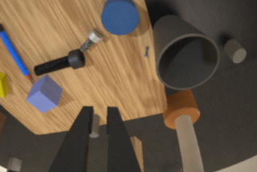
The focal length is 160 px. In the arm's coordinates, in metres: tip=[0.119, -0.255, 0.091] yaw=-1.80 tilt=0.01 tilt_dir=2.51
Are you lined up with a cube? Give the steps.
Cube: at (44, 94)
Where the gripper would land: (107, 33)
Error right in the image: about -0.110 m
Error up in the image: about -0.091 m
Image right, in the arm's axes = (cos(yaw), sin(yaw)) = (cos(-1.80), sin(-1.80)) = (-0.227, -0.974)
Image up, in the arm's axes = (-sin(yaw), cos(yaw)) = (0.974, -0.227)
Move = error right * image right + error up * image up = -0.110 * (-0.227, -0.974) + (-0.091) * (0.974, -0.227) = (-0.064, 0.128) m
Goal = tip + move = (0.119, -0.255) + (-0.064, 0.128) = (0.055, -0.127) m
Length of the move = sqrt((-0.064)^2 + 0.128^2) = 0.143 m
Lined up (within 0.02 m)? 0.143 >= 0.02, so no
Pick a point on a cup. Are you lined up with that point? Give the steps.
Cup: at (182, 55)
Where the gripper would land: (107, 33)
Error right in the image: about 0.114 m
Error up in the image: about -0.011 m
Image right, in the arm's axes = (cos(yaw), sin(yaw)) = (cos(-1.80), sin(-1.80)) = (-0.227, -0.974)
Image up, in the arm's axes = (-sin(yaw), cos(yaw)) = (0.974, -0.227)
Move = error right * image right + error up * image up = 0.114 * (-0.227, -0.974) + (-0.011) * (0.974, -0.227) = (-0.037, -0.109) m
Goal = tip + move = (0.119, -0.255) + (-0.037, -0.109) = (0.082, -0.364) m
Length of the move = sqrt((-0.037)^2 + (-0.109)^2) = 0.115 m
Lined up (within 0.02 m)? 0.115 >= 0.02, so no
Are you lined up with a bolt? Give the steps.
Bolt: at (93, 37)
Where the gripper would land: (107, 33)
Error right in the image: about -0.019 m
Error up in the image: about 0.005 m (as if seen from straight overhead; perspective puts the point's pixel below the landing spot)
Image right, in the arm's axes = (cos(yaw), sin(yaw)) = (cos(-1.80), sin(-1.80)) = (-0.227, -0.974)
Image up, in the arm's axes = (-sin(yaw), cos(yaw)) = (0.974, -0.227)
Move = error right * image right + error up * image up = -0.019 * (-0.227, -0.974) + 0.005 * (0.974, -0.227) = (0.009, 0.017) m
Goal = tip + move = (0.119, -0.255) + (0.009, 0.017) = (0.128, -0.238) m
Length of the move = sqrt(0.009^2 + 0.017^2) = 0.019 m
Lined up (within 0.02 m)? 0.019 < 0.02, so yes
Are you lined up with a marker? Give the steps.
Marker: at (13, 51)
Where the gripper would land: (107, 33)
Error right in the image: about -0.167 m
Error up in the image: about -0.018 m
Image right, in the arm's axes = (cos(yaw), sin(yaw)) = (cos(-1.80), sin(-1.80)) = (-0.227, -0.974)
Image up, in the arm's axes = (-sin(yaw), cos(yaw)) = (0.974, -0.227)
Move = error right * image right + error up * image up = -0.167 * (-0.227, -0.974) + (-0.018) * (0.974, -0.227) = (0.020, 0.167) m
Goal = tip + move = (0.119, -0.255) + (0.020, 0.167) = (0.139, -0.088) m
Length of the move = sqrt(0.020^2 + 0.167^2) = 0.168 m
Lined up (within 0.02 m)? 0.168 >= 0.02, so no
